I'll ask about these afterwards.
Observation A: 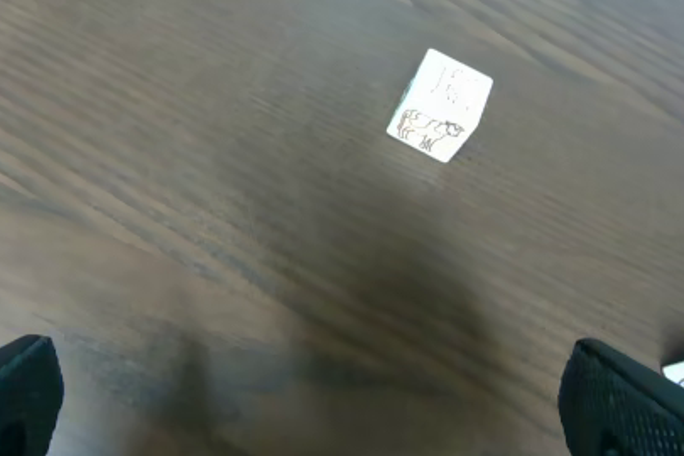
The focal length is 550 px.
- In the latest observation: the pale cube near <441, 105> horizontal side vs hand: right
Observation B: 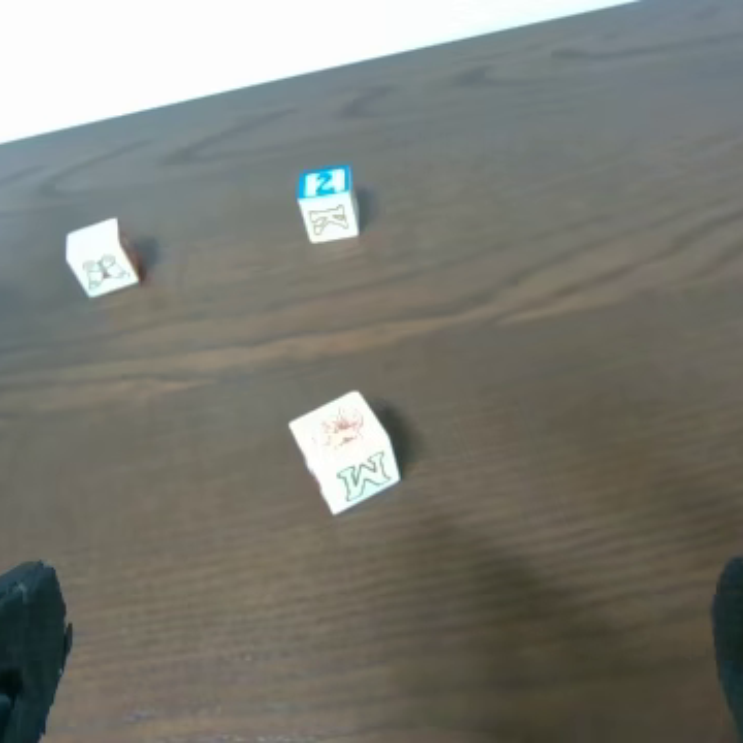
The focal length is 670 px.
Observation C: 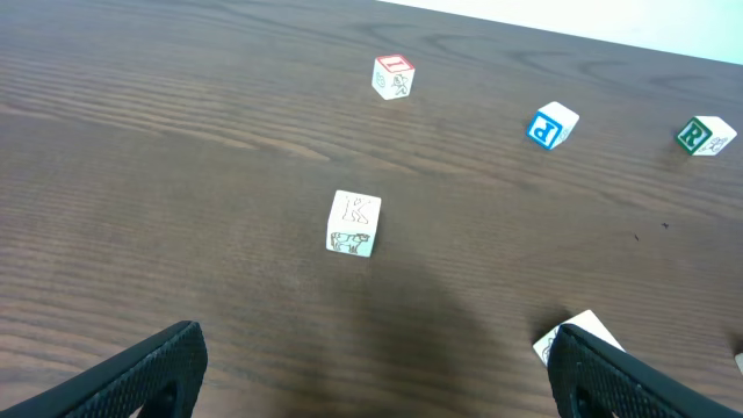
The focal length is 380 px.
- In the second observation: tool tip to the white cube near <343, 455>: 0.16m
